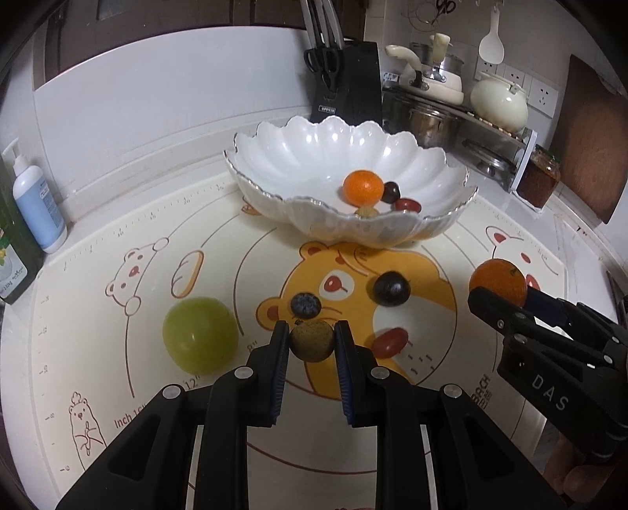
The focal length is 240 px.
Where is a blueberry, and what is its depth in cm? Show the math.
Location: (305, 304)
Edges: (289, 306), (321, 306)
Apparent span = 321 - 289 = 32 px
True span ≈ 2.3 cm
Distance from the camera = focal length × true span / apparent span = 240 × 2.3 / 32 = 17.2 cm
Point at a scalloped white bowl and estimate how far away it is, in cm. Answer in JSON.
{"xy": [275, 157], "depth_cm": 30.3}
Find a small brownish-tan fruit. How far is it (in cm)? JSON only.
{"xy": [312, 340], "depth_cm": 11.0}
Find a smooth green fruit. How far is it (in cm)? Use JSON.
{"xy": [200, 339], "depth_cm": 11.6}
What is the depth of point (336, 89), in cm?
36.1
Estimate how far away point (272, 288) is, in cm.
19.2
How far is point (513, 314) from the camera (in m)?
0.093
